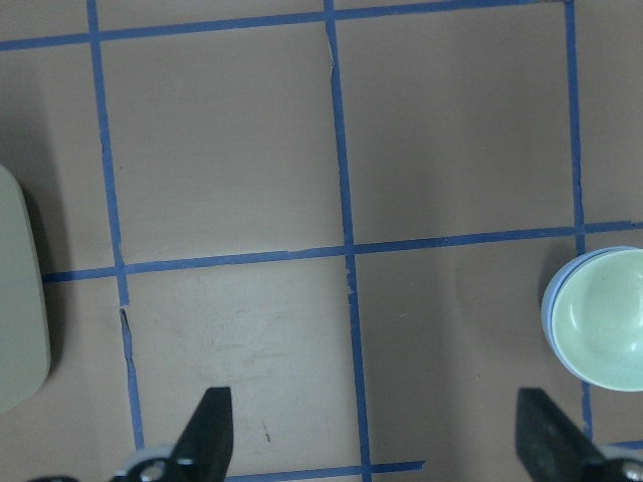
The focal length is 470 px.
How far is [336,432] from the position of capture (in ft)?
1.653

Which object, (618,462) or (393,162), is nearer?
(618,462)

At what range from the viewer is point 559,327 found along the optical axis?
0.465 meters

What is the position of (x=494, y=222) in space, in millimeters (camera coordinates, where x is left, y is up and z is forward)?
(-179, 22, 487)

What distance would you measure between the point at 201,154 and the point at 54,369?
0.927 ft

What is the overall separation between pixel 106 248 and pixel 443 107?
38.2 cm

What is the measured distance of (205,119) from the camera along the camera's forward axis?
0.485 meters

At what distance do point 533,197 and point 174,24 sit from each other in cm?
41.3

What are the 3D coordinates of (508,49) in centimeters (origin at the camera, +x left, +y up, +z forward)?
(-18.9, 19.8, 47.5)

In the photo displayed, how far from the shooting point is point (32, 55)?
48.3cm

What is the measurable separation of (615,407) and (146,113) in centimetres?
58.9

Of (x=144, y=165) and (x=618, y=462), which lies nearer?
(x=618, y=462)

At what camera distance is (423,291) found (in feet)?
1.616

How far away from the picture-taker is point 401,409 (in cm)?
50.1

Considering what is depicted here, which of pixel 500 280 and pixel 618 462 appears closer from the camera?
pixel 618 462

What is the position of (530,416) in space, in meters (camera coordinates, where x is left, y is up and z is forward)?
(-0.060, -0.050, 0.135)

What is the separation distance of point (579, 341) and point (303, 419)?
29.8 cm

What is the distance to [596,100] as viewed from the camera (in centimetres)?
47.7

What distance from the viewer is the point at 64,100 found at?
1.592 feet

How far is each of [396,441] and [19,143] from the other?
1.677ft

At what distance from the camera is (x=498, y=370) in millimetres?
498
